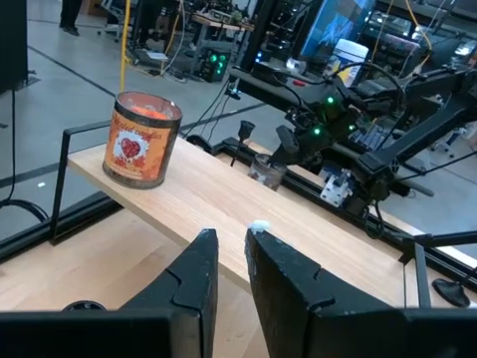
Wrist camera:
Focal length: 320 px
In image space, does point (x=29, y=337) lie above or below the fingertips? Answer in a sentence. Point (x=29, y=337) appears below the fingertips in the frame.
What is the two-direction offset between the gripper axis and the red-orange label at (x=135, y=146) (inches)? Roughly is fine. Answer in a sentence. The sideways and vertical offset from the gripper's axis to the red-orange label at (x=135, y=146) is 3 inches left and 1 inch down.
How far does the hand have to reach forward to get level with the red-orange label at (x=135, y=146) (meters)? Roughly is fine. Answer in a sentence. Depth-wise, along the approach, the red-orange label at (x=135, y=146) lies in front of the fingers by 0.24 meters.
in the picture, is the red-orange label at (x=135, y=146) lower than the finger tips No.
